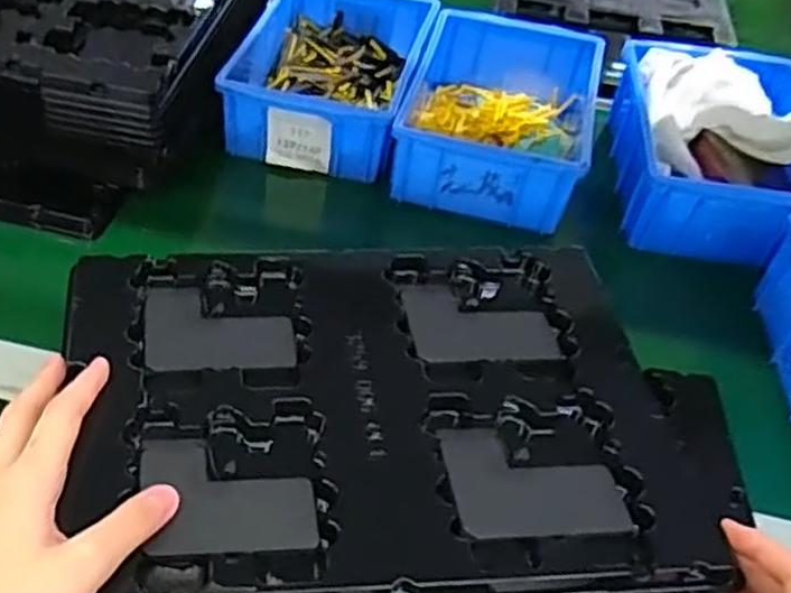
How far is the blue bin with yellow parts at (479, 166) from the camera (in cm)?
64.2
